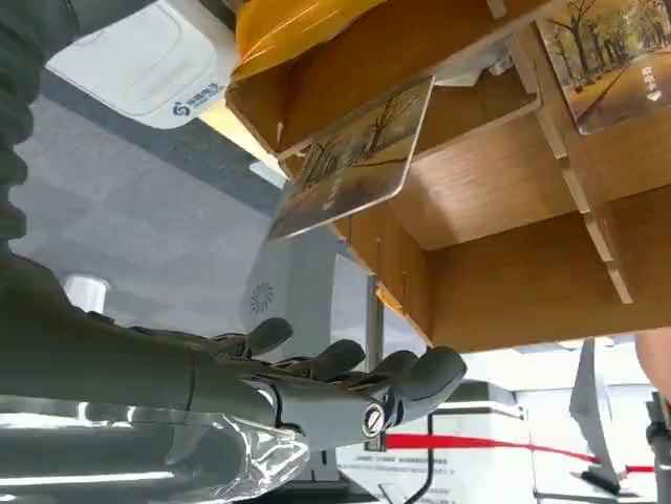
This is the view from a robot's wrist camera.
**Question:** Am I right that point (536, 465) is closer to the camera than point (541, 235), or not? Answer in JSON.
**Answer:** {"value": false}

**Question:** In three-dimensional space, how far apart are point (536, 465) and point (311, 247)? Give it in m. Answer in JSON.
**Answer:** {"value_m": 4.77}

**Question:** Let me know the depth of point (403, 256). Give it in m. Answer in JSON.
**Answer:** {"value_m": 0.25}

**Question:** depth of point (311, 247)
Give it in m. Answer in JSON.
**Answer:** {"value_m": 1.33}

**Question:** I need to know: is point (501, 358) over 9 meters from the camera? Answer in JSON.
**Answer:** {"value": false}

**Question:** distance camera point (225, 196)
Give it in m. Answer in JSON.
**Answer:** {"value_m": 1.73}

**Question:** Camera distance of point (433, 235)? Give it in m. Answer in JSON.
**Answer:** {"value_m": 0.25}

